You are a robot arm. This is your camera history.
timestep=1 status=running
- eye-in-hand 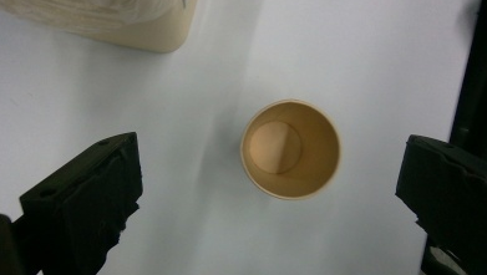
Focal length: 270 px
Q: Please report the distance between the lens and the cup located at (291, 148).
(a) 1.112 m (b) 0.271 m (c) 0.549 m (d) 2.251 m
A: (b)
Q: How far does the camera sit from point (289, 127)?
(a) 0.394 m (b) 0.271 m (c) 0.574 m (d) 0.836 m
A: (b)
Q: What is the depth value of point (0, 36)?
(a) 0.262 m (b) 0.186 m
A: (a)
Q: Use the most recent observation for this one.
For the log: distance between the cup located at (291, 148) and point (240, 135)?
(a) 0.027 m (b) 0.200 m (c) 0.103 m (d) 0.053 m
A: (d)
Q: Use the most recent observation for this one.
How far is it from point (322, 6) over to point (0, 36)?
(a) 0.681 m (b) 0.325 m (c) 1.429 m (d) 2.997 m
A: (b)
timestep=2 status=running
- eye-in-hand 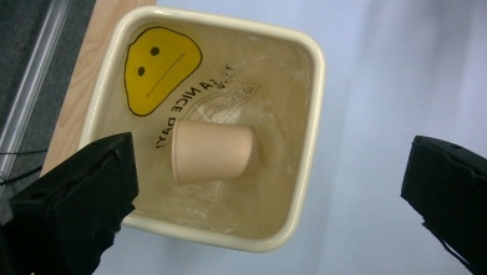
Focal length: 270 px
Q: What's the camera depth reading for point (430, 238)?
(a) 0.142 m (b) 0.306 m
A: (b)
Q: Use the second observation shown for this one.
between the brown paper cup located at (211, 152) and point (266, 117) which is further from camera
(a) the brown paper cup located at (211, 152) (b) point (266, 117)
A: (b)
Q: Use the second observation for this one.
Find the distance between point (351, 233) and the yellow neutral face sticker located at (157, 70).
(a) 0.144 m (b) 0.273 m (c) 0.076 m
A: (b)
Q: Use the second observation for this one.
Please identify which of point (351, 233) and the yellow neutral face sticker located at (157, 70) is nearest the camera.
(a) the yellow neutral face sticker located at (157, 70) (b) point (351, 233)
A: (a)
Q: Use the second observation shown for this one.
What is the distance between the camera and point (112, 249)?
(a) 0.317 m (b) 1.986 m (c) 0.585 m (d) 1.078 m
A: (a)
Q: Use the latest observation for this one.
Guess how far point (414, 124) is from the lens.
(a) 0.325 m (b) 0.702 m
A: (a)
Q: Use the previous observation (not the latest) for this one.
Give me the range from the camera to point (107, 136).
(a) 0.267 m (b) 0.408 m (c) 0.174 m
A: (a)
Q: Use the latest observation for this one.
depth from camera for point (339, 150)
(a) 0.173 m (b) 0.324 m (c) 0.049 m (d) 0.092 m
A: (b)
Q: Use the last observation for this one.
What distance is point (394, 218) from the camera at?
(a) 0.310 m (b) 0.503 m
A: (a)
